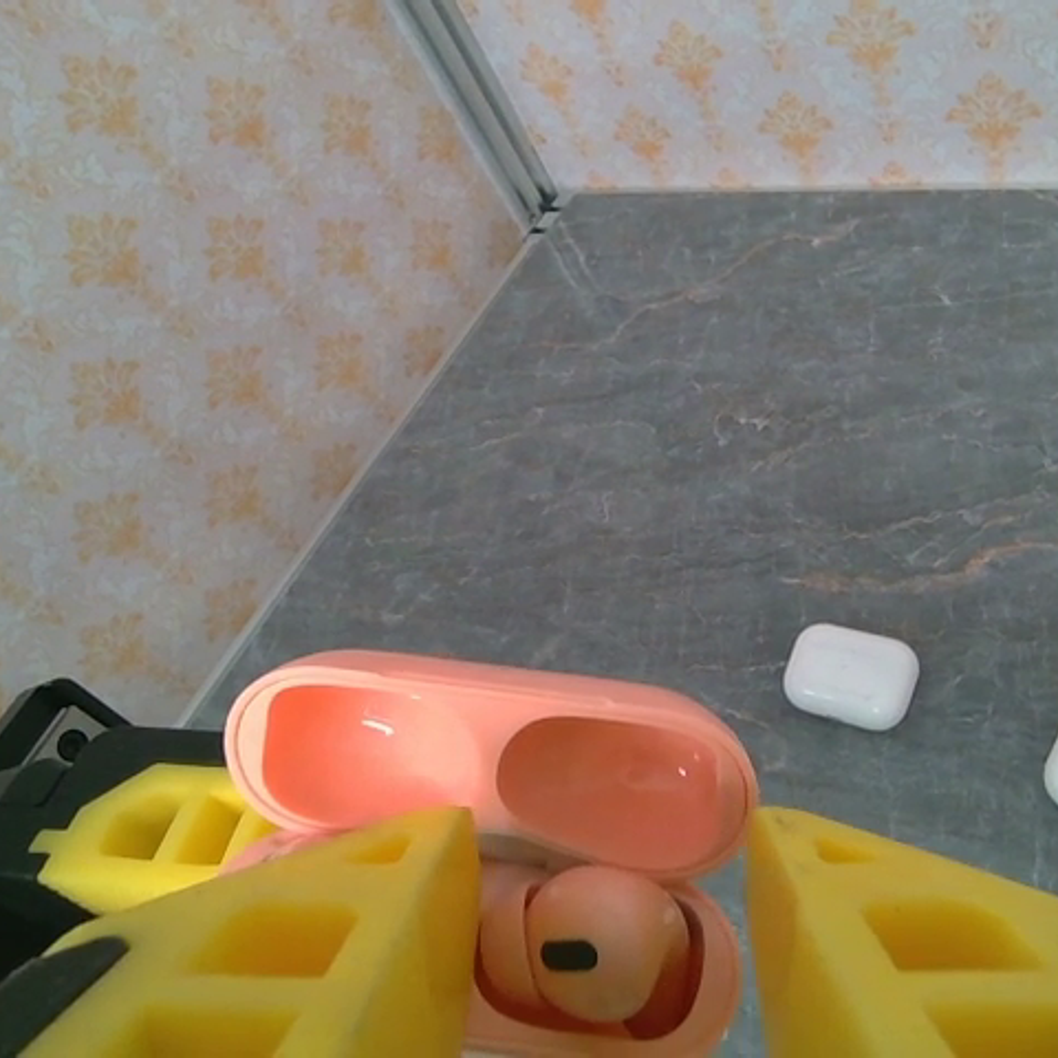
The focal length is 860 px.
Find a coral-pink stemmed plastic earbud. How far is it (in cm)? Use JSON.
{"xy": [589, 942], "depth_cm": 8.9}
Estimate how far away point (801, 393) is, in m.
0.538
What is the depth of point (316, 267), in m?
0.699
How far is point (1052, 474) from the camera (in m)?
0.436
